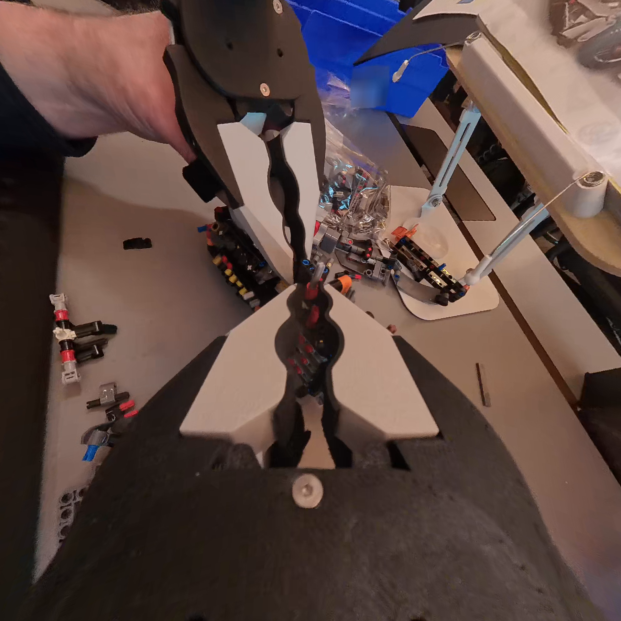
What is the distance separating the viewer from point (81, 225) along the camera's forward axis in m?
0.237

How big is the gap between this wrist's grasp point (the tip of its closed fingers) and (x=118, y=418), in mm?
161

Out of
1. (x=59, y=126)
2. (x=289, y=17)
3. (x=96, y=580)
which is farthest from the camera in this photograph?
(x=59, y=126)

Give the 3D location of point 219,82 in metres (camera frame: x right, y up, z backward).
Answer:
(-0.045, 0.112, -0.129)

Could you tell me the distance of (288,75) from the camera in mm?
150

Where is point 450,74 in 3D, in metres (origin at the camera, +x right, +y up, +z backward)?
(1.091, 1.833, -2.027)

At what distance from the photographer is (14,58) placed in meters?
0.154

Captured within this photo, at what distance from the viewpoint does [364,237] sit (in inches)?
12.44

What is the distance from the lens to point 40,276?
196 mm

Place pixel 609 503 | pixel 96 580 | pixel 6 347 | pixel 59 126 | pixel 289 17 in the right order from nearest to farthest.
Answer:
pixel 96 580
pixel 289 17
pixel 6 347
pixel 59 126
pixel 609 503

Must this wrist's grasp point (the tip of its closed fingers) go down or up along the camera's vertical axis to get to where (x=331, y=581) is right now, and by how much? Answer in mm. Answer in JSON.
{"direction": "down", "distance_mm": 56}

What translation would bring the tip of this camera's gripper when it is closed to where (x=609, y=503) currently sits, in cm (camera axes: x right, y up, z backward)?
(31.5, -21.8, -12.3)

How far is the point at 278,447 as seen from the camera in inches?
7.99

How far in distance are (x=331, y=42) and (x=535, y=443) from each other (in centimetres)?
60.7

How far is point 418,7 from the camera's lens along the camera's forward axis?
39.1cm

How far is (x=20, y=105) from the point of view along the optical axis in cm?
17.0

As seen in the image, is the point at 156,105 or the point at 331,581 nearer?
the point at 331,581

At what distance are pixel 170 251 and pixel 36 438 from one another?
16.8 cm

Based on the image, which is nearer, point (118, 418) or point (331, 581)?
point (331, 581)

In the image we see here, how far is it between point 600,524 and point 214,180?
1.534 ft

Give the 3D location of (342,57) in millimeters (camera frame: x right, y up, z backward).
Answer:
(52, 412, -425)

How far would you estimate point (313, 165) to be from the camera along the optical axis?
0.175 m

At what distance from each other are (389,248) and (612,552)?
0.376m

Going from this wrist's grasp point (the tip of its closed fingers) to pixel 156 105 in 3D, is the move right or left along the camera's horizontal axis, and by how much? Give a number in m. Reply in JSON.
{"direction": "left", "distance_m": 0.087}

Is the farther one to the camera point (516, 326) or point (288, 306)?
point (516, 326)

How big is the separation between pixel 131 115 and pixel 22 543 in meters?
0.250

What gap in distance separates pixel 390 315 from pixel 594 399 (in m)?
0.272
